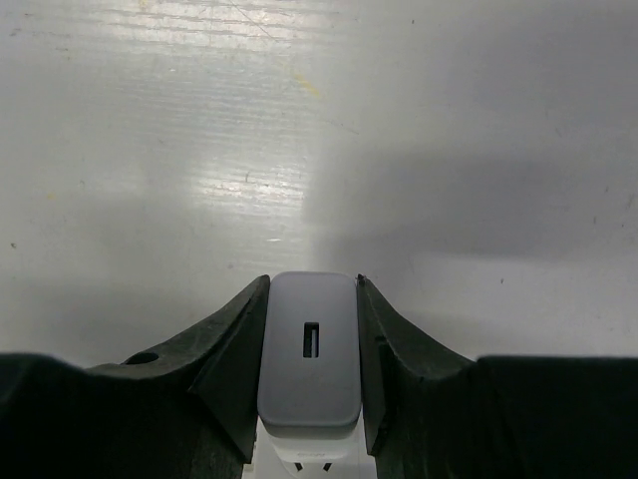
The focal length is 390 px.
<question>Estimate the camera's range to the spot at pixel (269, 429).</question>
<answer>11.1 cm</answer>
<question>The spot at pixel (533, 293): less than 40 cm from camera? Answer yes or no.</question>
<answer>yes</answer>
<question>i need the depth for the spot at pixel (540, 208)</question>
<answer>16.3 cm</answer>
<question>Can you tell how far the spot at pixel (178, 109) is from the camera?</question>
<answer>16.5 cm</answer>
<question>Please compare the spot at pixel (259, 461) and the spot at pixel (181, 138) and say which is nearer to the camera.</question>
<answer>the spot at pixel (181, 138)</answer>
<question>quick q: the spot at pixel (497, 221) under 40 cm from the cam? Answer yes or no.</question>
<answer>yes</answer>
